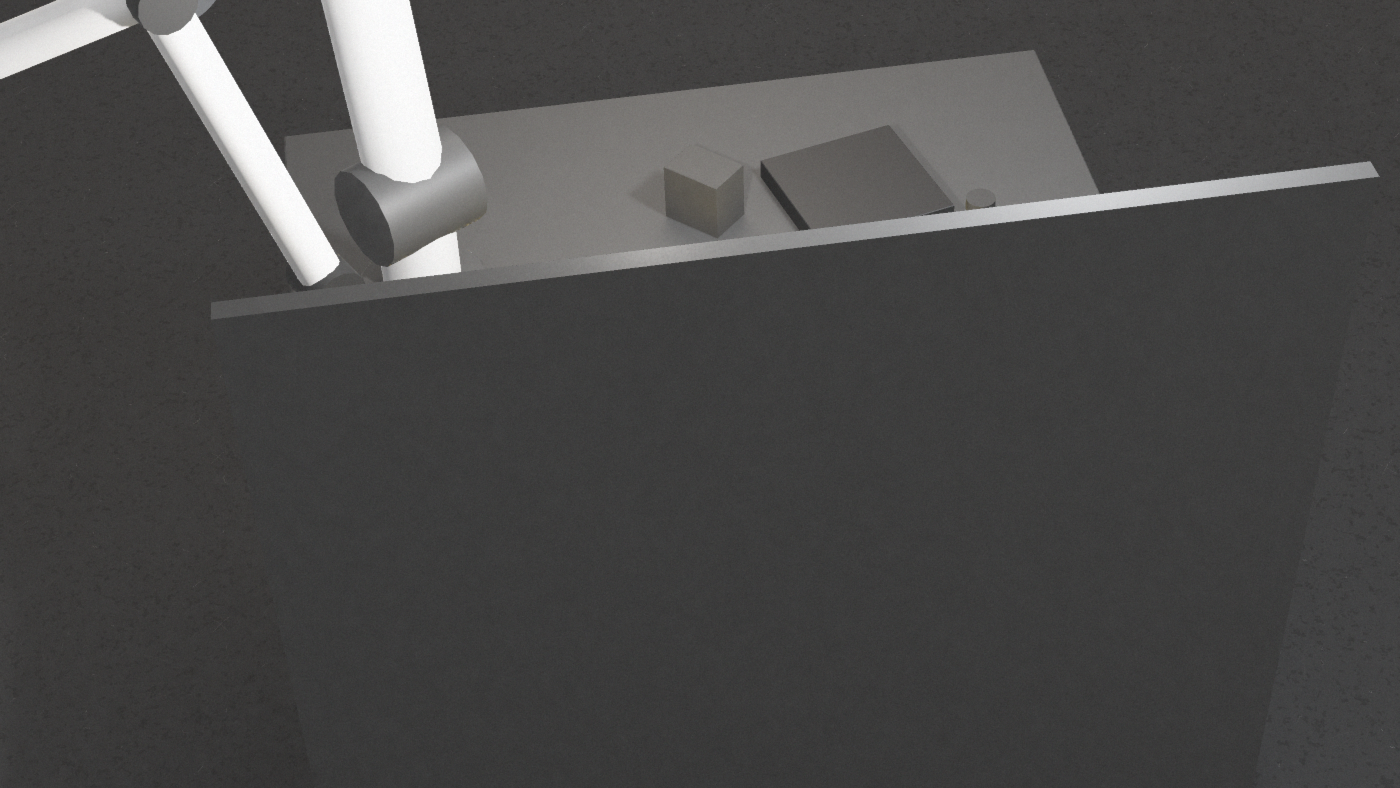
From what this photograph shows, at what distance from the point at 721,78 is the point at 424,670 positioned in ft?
6.553

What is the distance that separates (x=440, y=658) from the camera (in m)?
2.093

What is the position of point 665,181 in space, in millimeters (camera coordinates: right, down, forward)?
(-38, -231, 2610)

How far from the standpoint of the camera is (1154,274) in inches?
75.50

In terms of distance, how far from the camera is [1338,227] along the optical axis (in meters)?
1.915

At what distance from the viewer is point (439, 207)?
94.72 inches

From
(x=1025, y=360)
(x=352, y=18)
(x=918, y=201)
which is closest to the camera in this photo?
(x=1025, y=360)

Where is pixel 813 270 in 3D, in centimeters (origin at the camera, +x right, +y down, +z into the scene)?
(8.8, -9.6, 185.9)

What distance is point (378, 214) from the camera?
2.382 m

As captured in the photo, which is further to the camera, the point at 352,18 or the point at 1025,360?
the point at 352,18

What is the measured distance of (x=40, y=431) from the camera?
11.006 ft

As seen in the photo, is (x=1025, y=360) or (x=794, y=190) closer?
(x=1025, y=360)

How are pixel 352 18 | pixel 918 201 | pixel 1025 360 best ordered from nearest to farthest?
pixel 1025 360 < pixel 352 18 < pixel 918 201

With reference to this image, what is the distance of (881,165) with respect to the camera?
2661 millimetres

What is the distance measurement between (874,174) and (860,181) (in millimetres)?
20

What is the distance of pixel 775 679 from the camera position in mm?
2183

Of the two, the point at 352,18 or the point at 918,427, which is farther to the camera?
the point at 352,18

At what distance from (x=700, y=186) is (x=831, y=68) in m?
1.410

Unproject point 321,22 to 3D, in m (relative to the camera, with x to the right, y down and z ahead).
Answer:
(-0.644, -0.632, 4.078)

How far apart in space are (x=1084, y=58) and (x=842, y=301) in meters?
2.172

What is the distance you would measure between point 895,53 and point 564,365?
2.192m

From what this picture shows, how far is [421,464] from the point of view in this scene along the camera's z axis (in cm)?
193.2

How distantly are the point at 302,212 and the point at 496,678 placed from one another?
0.490m
